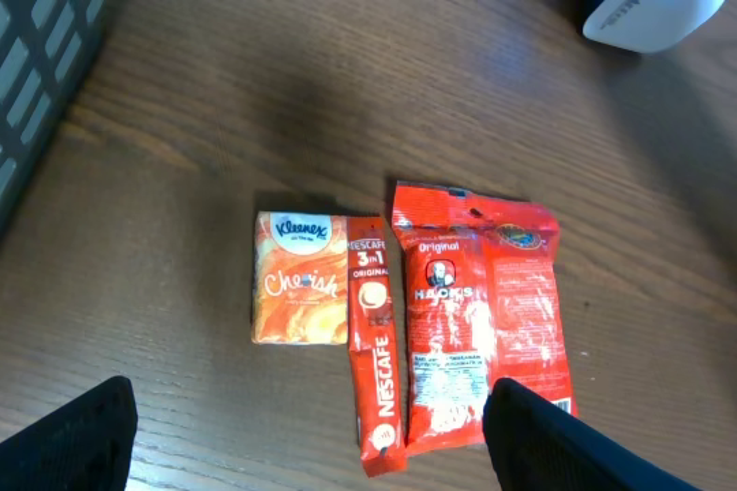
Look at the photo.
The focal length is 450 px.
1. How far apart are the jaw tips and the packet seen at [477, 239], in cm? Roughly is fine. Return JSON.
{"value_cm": 21}
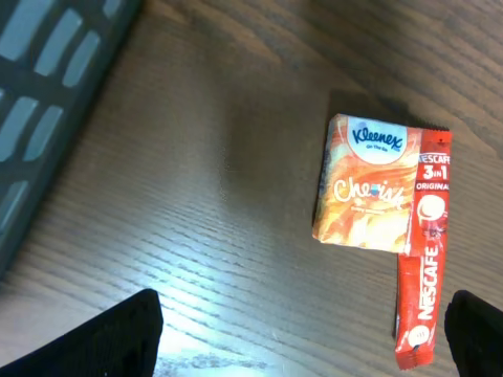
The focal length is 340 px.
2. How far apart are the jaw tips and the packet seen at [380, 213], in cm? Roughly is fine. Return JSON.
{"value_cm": 11}
